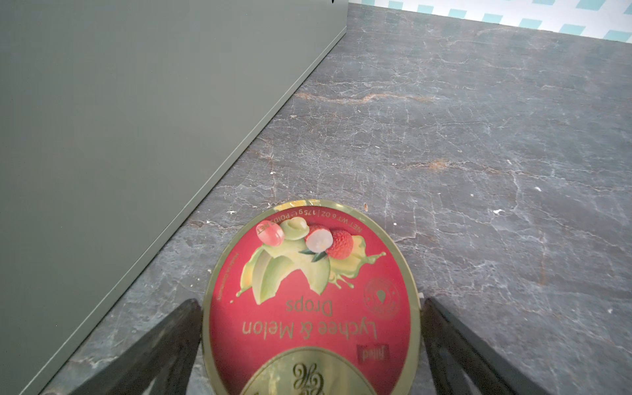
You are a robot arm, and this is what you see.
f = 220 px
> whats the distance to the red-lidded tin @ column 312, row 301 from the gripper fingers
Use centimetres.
0.7 cm
